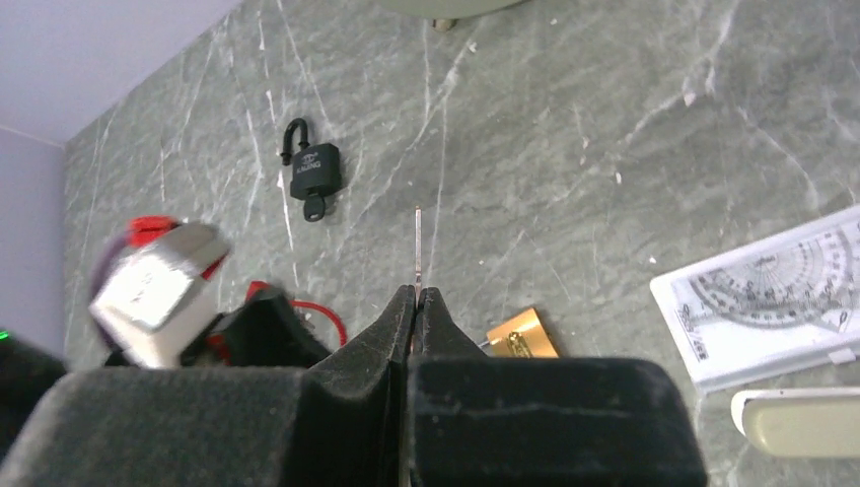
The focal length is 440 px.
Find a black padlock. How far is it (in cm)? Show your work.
Position in the image: (317, 180)
Opposite edges: (292, 173), (339, 161)
Apparent size = √((339 − 292)² + (173 − 161)²) = 49 px
Real size ≈ 5.3 cm
Distance from the camera = focal length × real size / apparent size = 440 × 5.3 / 49 = 47.6 cm
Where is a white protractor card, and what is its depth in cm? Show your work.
Position in the image: (760, 304)
Opposite edges: (753, 243), (799, 369)
Apparent size = √((799 − 753)² + (369 − 243)²) = 134 px
Real size ≈ 8.2 cm
Distance from the camera = focal length × real size / apparent size = 440 × 8.2 / 134 = 26.9 cm
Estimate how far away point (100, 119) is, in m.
0.74
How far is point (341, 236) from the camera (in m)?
0.46
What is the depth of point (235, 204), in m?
0.55
